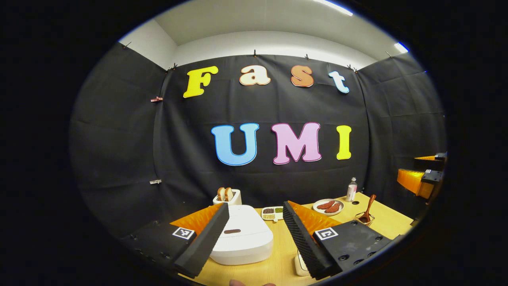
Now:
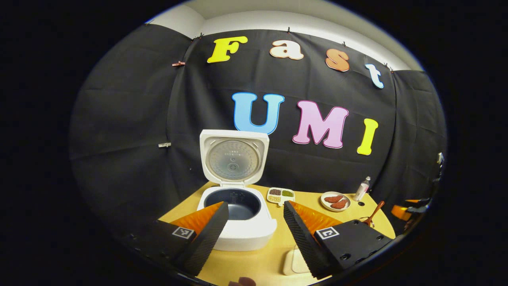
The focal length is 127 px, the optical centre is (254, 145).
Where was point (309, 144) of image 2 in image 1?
[290, 163]
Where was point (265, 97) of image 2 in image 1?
[241, 127]
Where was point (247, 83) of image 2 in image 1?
[223, 116]
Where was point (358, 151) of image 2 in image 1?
[338, 157]
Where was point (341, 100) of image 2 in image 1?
[311, 115]
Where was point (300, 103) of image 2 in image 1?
[274, 127]
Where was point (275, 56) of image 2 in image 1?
[244, 84]
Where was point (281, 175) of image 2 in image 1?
[271, 196]
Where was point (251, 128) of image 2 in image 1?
[234, 158]
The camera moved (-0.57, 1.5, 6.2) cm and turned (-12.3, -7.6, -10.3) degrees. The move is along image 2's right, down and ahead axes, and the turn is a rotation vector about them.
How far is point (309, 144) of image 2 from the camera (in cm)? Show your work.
Same point in image 1: (290, 163)
Lens distortion: small
With the camera's turn undone = (290, 163) rotated by (12.3, 7.6, 10.3) degrees = (307, 144)
Shift in x = 307 − 309 = -2 px, too small to triangulate
Depth ≈ 72.7 cm
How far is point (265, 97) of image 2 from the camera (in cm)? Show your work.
Same point in image 1: (241, 127)
Lens distortion: too large to triangulate
Depth ≈ 70.3 cm
